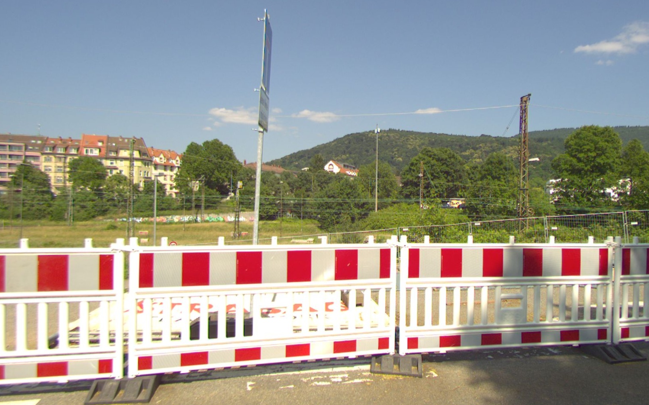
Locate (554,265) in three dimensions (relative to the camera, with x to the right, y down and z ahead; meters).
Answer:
(10.03, 2.64, 18.31)

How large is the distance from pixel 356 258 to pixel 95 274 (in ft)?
53.6

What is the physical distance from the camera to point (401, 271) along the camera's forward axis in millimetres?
19596

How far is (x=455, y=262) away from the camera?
70.0ft

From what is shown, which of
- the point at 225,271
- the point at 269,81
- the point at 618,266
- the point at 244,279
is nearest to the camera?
the point at 269,81

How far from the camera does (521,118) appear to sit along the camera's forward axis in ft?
112

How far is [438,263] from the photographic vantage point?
21.6 metres

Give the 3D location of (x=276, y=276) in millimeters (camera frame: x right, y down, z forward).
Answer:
(-2421, 3630, 21838)

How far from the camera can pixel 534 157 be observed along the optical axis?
108ft

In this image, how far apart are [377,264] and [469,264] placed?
5.26m

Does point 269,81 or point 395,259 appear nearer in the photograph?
point 269,81

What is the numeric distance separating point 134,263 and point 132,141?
46703 mm

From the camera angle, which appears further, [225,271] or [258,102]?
[225,271]

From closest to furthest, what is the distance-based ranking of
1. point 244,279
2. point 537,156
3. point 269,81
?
point 269,81, point 244,279, point 537,156

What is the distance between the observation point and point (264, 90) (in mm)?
3519

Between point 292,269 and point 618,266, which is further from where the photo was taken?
point 292,269

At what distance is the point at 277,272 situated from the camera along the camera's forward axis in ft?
78.3

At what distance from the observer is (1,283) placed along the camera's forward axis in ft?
93.5

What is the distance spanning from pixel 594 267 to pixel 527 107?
19588 millimetres

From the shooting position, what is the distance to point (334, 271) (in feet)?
68.5

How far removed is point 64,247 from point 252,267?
45946mm

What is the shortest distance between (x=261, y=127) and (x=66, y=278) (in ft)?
94.0

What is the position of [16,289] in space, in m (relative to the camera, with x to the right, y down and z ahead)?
(-18.24, 4.99, 25.96)
